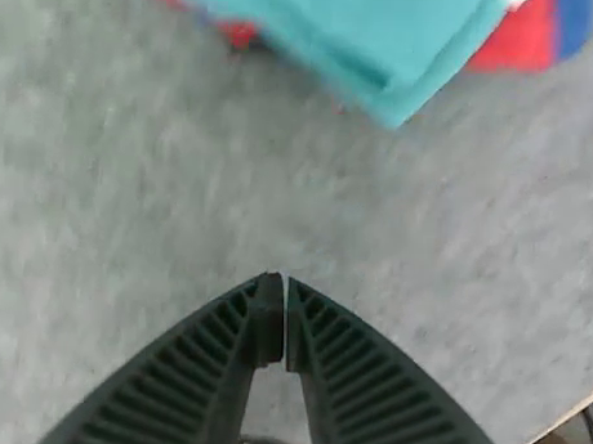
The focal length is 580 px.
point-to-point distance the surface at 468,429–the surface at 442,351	7.5 in
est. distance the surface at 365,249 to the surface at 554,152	3.8 in
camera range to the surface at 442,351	10.6 in
